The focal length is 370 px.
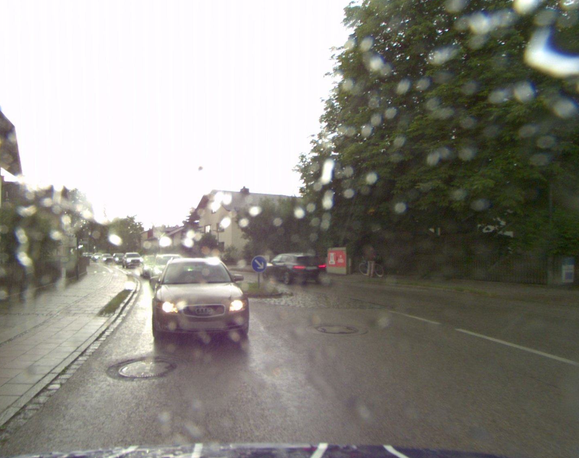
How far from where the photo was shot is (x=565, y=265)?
14419mm

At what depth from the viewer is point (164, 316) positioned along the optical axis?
5.78 meters

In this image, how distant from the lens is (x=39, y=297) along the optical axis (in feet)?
34.8

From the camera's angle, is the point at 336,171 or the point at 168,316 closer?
the point at 168,316

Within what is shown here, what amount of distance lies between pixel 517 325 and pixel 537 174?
7.97m

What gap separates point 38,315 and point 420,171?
1411 cm

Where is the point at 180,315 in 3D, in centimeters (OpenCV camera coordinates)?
(-176, 137, 555)

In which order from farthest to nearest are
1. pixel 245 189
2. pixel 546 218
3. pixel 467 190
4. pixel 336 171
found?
1. pixel 245 189
2. pixel 336 171
3. pixel 546 218
4. pixel 467 190

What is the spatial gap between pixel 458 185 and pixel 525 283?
4.17m

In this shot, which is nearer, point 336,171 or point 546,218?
point 546,218

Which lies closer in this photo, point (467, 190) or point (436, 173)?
point (467, 190)

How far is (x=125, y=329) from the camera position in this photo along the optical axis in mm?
7358

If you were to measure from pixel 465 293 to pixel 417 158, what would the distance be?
7229 millimetres

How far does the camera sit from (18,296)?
923 centimetres

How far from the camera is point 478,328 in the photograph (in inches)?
333

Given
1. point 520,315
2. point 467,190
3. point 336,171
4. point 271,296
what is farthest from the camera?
point 336,171

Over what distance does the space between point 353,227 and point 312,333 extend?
13.1 meters

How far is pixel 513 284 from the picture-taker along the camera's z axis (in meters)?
15.8

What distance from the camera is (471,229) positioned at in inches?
750

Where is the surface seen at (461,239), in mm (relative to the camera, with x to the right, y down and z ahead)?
(6773, 557, 17643)

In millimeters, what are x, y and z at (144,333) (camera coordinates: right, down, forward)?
(-3030, 2169, 7074)

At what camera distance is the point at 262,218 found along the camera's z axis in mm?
31198

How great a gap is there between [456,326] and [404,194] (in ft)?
36.4
